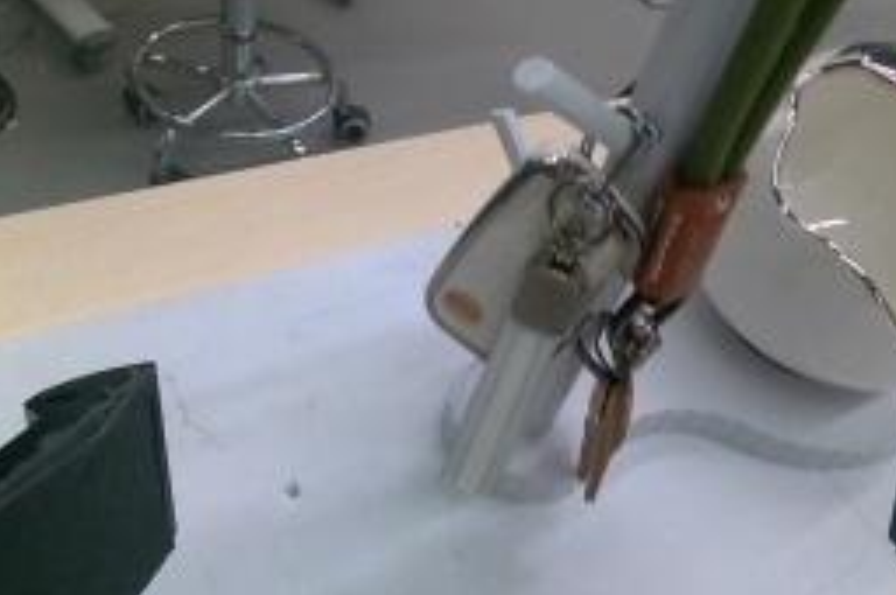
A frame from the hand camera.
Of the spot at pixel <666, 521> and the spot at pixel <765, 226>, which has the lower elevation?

the spot at pixel <666, 521>

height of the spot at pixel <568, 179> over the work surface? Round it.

about 13 cm

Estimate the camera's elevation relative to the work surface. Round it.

about 23 cm

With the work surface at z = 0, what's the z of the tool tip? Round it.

about 14 cm

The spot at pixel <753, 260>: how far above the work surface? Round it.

about 7 cm

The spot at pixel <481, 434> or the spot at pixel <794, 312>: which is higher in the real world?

the spot at pixel <794, 312>

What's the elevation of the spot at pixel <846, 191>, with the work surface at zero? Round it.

about 5 cm

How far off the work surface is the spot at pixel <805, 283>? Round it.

about 7 cm

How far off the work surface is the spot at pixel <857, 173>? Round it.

about 6 cm

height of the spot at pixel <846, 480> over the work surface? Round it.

about 0 cm

